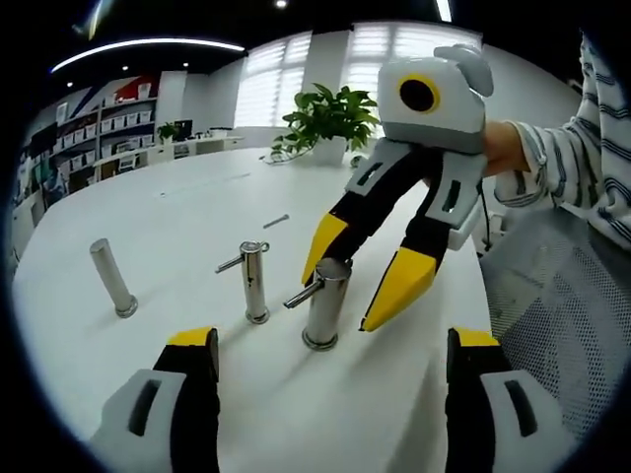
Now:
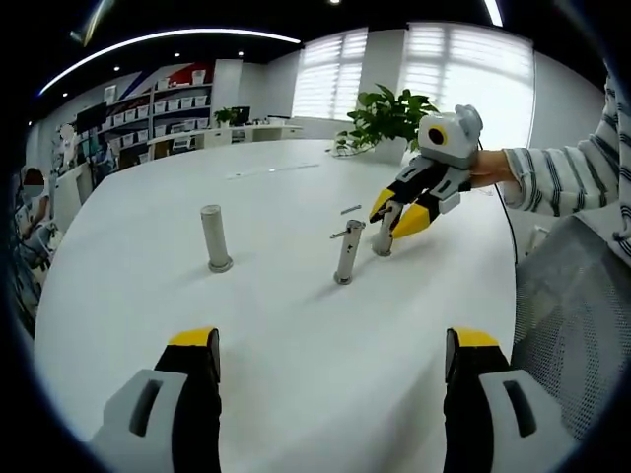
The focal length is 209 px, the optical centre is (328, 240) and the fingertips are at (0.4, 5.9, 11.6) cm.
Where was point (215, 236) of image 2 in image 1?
[110, 275]
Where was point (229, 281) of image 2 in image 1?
[135, 324]
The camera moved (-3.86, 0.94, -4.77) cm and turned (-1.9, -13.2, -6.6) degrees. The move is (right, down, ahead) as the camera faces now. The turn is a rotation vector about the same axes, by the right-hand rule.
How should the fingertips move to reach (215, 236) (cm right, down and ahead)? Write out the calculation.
In image 1: (110, 275)
Lens distortion: too large to triangulate
Depth ≈ 17.2 cm
Right of the camera ≈ -10.4 cm
Down from the camera ≈ -0.4 cm
From the fingertips = (right, down, depth) − fingertips = (-10.4, -0.4, 17.2) − (0.4, 5.9, 11.6) = (-10.8, -6.3, 5.6) cm
Between the fingers? no
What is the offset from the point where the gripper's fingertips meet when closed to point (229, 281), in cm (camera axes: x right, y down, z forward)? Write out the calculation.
In image 1: (135, 324)
Lens distortion: too large to triangulate
Depth ≈ 18.1 cm
Right of the camera ≈ -9.5 cm
Down from the camera ≈ 3.9 cm
From the fingertips = (right, down, depth) − fingertips = (-9.5, 3.9, 18.1) − (0.4, 5.9, 11.6) = (-9.9, -2.0, 6.5) cm
Between the fingers? no
